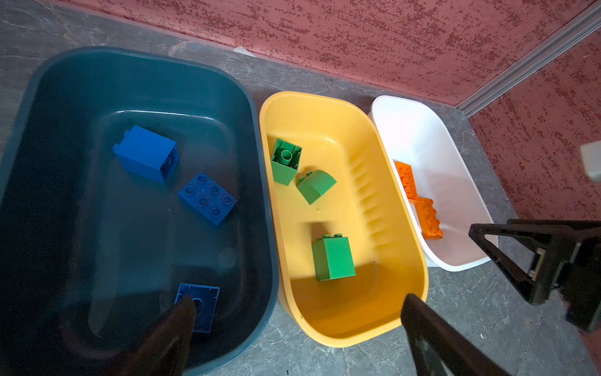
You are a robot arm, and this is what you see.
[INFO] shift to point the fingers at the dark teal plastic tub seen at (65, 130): left: 19.2 cm, then up: 4.8 cm
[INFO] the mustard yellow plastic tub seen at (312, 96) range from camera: 26.2 cm
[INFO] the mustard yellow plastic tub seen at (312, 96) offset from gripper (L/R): right: 2.2 cm
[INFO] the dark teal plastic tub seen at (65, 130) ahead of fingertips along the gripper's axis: 11.8 cm
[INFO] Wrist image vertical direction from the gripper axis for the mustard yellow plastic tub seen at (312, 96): up
